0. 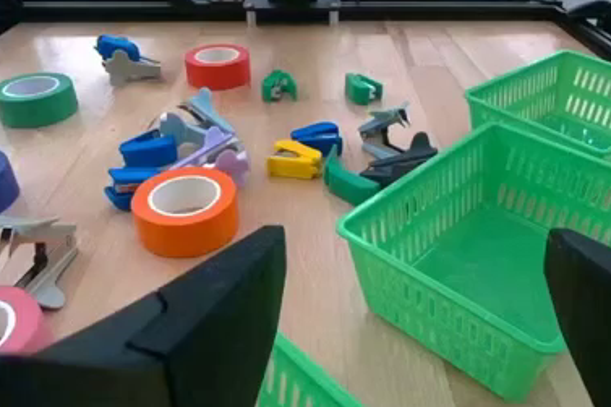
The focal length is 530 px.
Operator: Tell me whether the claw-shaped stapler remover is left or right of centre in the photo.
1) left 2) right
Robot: 1
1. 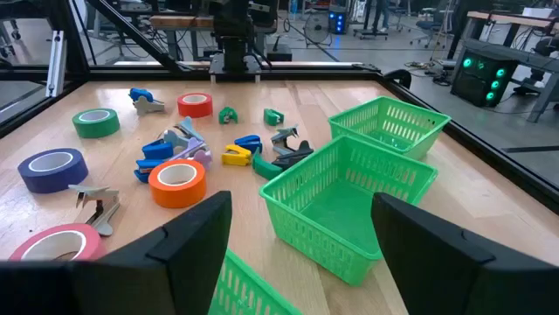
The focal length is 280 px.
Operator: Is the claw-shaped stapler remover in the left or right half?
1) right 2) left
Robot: 2
